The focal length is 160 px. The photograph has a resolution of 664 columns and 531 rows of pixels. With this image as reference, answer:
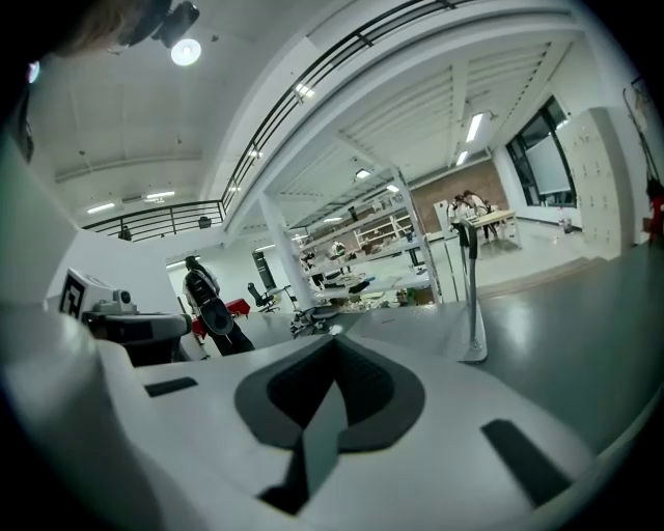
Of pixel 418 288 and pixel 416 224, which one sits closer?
pixel 416 224

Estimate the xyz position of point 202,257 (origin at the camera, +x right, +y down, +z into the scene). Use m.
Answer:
(-4.552, -0.085, 4.507)

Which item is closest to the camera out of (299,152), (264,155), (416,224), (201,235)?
(416,224)

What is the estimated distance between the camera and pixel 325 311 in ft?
7.865

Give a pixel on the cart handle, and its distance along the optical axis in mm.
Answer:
(472, 302), 589 mm

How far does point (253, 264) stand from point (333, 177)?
177.16 inches

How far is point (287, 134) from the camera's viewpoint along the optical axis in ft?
5.729

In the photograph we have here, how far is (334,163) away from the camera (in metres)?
2.934

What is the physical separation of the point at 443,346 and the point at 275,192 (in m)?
3.814

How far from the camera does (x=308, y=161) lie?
2.581m

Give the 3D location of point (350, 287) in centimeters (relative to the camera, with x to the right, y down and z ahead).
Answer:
(23.7, 39.6, 220.0)

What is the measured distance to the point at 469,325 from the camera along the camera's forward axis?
807 millimetres

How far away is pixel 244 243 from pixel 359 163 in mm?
5109

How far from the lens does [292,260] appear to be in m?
2.650

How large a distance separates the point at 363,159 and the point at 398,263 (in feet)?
11.408

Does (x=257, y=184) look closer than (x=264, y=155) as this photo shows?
No

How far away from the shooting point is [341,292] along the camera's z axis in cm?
227.3

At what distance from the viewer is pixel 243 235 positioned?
4.583 meters
